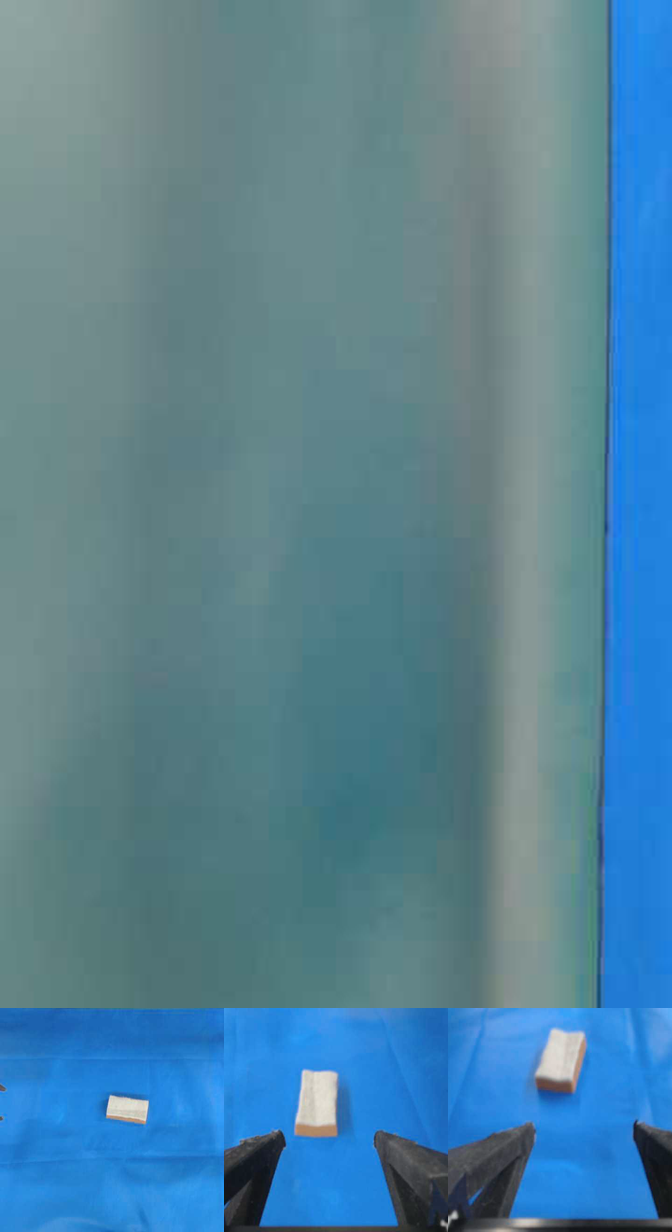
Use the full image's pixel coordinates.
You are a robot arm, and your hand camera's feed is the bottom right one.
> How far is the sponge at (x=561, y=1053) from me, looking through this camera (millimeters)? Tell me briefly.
The range from the camera to the sponge at (x=561, y=1053) is 443 millimeters.
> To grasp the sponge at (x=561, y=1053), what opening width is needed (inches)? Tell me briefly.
The estimated width of the sponge at (x=561, y=1053) is 2.6 inches.
